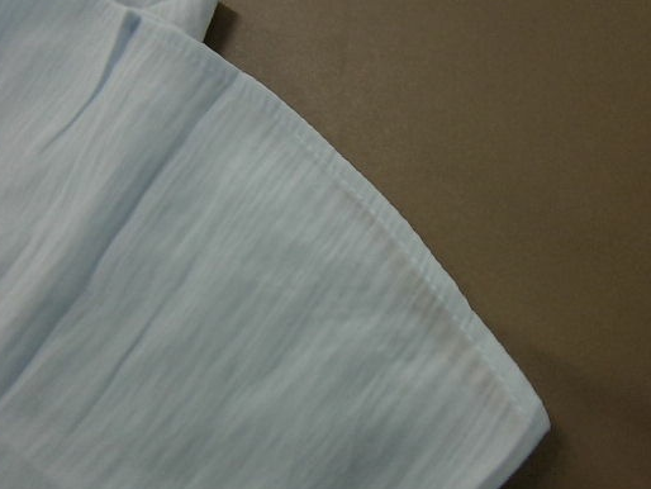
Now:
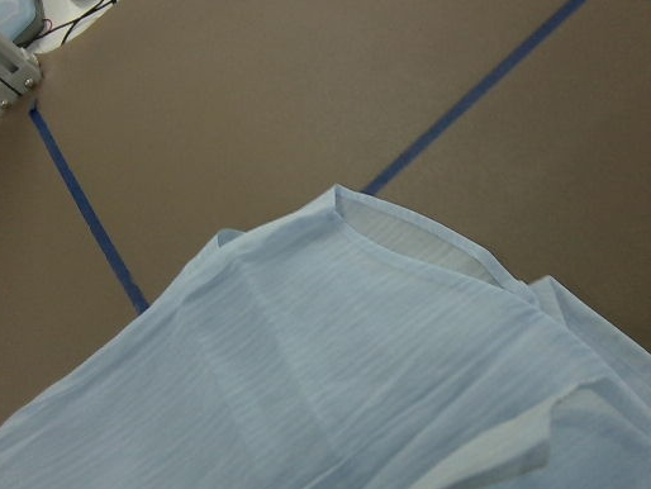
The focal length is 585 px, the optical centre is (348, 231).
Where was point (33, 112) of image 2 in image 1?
out of view
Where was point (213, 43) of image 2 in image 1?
out of view
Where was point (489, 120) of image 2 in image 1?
out of view
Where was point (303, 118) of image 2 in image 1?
out of view
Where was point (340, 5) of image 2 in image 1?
out of view
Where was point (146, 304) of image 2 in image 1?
out of view
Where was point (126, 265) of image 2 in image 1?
out of view
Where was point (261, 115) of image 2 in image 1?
out of view
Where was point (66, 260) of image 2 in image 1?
out of view
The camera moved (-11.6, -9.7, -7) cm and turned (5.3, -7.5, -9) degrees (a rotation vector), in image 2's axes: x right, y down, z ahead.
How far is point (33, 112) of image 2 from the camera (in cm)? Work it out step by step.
In image 1: out of view, so can't triangulate
Estimated depth ≈ 57.7 cm
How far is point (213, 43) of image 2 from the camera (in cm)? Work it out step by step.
In image 1: out of view, so can't triangulate
Estimated depth ≈ 52.5 cm
